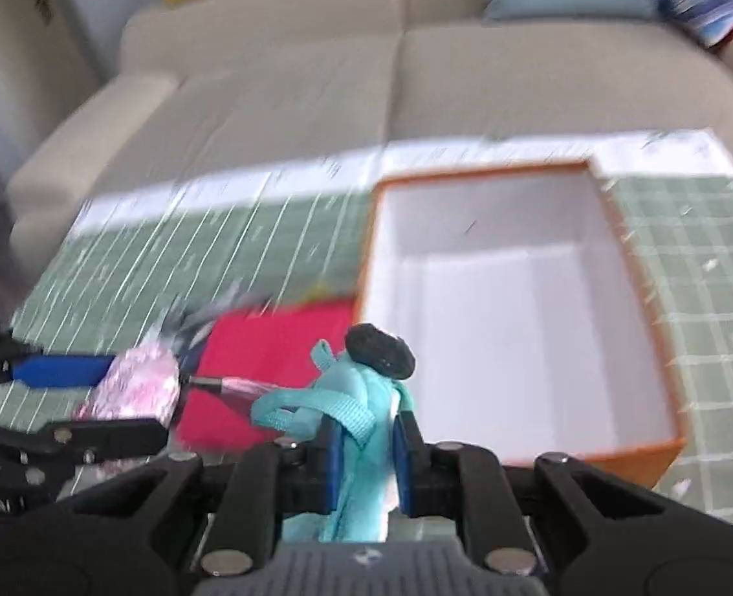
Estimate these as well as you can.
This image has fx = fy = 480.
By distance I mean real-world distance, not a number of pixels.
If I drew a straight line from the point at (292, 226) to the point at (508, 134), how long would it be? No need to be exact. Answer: 34 cm.
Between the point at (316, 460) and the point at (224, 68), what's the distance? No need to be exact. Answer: 143 cm.
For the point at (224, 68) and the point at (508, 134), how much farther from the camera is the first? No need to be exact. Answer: 60 cm.
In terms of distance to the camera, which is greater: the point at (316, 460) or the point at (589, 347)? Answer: The point at (589, 347).
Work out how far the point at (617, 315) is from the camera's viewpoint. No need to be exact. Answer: 36 cm.
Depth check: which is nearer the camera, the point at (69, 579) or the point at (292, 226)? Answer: The point at (69, 579).
